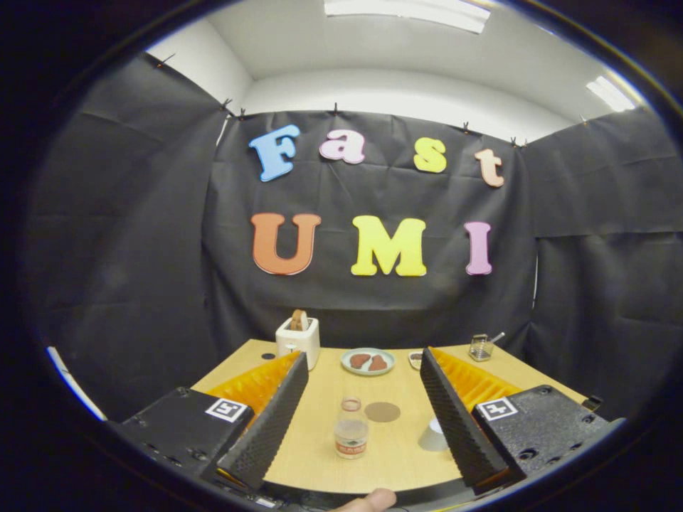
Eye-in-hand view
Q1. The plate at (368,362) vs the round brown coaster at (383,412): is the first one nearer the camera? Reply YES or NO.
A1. NO.

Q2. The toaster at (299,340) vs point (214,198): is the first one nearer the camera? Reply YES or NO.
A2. YES.

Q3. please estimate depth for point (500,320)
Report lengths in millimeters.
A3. Point (500,320) has a depth from the camera of 964 millimeters.

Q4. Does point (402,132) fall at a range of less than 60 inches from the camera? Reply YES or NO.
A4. YES.

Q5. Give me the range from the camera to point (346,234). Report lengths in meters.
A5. Point (346,234) lies at roughly 1.029 meters from the camera.

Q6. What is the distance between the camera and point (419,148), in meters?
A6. Point (419,148) lies at roughly 1.029 meters from the camera.

